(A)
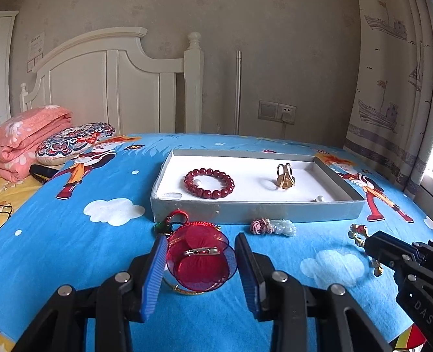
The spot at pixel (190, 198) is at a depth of 26.8 cm.
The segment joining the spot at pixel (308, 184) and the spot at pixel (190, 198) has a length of 21.0 cm.
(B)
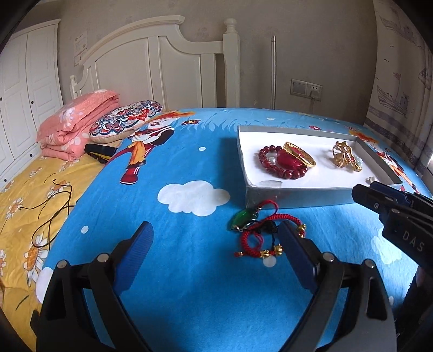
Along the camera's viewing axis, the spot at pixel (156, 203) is 19.4 cm out.
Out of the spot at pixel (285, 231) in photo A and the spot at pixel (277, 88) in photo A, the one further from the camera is the spot at pixel (277, 88) in photo A.
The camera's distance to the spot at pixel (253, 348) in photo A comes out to 9.9 cm.
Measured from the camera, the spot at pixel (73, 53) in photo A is 80.4 cm away.
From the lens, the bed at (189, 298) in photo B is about 10.8 cm away.
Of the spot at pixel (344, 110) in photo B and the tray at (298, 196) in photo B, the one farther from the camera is the spot at pixel (344, 110) in photo B.
